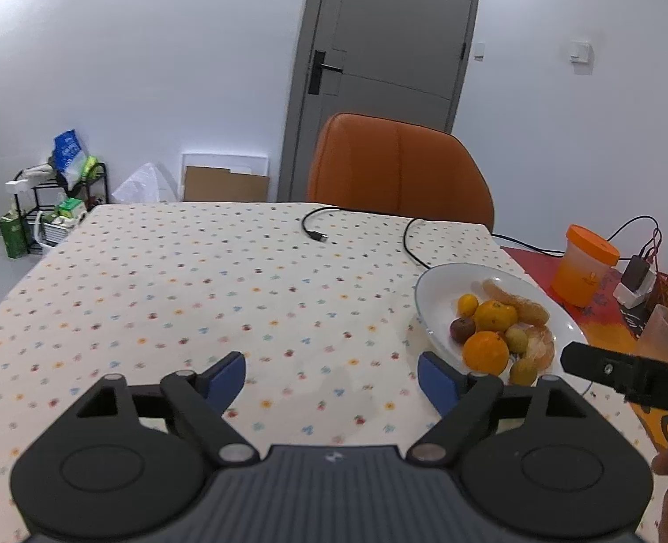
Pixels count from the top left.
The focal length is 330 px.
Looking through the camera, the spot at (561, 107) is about eight hundred thirty-two millimetres away.
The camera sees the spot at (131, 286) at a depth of two hundred eighty-five millimetres.
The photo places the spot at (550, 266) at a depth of five hundred nineteen millimetres.
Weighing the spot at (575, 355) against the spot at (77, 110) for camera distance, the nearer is the spot at (575, 355).
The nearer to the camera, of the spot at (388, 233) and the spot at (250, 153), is the spot at (388, 233).
